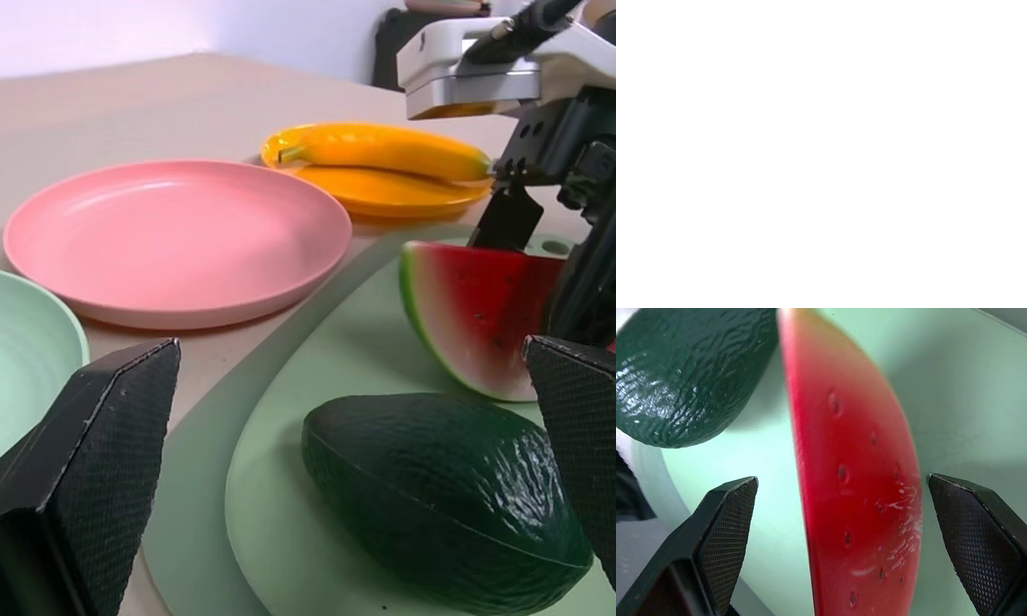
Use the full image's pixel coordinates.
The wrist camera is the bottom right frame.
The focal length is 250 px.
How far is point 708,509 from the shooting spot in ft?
0.227

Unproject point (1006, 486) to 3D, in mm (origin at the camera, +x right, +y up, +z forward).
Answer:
(74, -10, 98)

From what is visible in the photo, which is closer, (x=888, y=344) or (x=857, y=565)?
(x=857, y=565)

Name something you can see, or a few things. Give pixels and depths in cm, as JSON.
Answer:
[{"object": "wedge", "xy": [854, 487], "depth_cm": 7.0}]

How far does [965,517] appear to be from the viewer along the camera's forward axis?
7.7 cm

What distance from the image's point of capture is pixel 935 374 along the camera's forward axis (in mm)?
100

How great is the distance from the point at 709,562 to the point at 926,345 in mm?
107

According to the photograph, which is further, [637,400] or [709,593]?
[637,400]

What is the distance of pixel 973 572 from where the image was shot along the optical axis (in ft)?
0.239

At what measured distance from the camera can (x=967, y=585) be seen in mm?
76

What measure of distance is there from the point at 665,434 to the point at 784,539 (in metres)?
0.074

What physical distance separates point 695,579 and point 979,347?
0.392ft

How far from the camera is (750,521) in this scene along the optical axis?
0.094 m

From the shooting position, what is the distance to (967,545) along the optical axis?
3.01 inches

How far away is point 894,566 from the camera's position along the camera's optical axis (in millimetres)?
85

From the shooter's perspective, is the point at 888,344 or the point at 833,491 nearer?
the point at 833,491

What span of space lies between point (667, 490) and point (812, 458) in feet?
0.500

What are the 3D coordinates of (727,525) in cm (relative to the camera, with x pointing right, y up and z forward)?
(-2.6, -1.8, 7.2)
